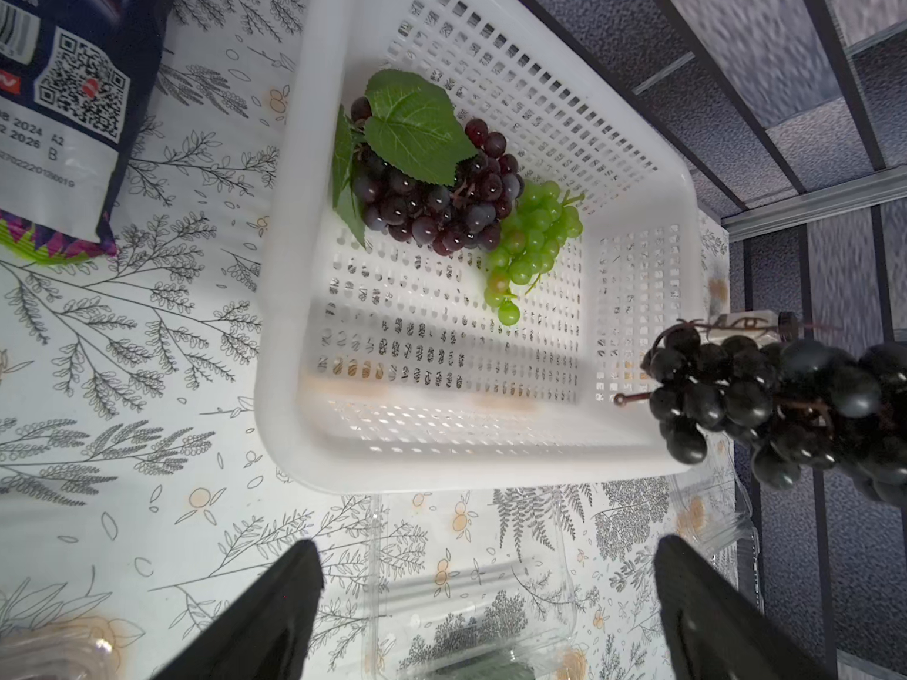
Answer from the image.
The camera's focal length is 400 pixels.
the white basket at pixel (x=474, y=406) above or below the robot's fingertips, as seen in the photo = above
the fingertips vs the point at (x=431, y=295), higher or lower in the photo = lower
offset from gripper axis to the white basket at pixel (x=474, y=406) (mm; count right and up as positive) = [-6, -109]
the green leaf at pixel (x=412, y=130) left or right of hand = left
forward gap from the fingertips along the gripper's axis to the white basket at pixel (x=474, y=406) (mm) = 197
